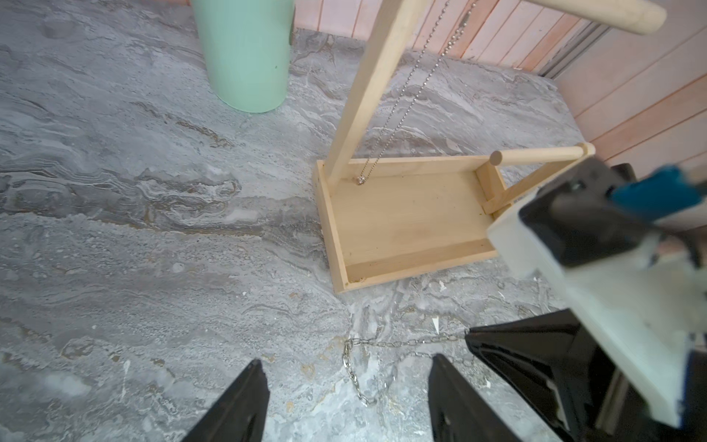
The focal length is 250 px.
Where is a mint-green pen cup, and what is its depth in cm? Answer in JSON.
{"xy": [244, 30], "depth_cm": 24.5}
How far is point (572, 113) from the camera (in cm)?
62.7
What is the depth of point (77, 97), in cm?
28.2
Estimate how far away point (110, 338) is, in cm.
22.1
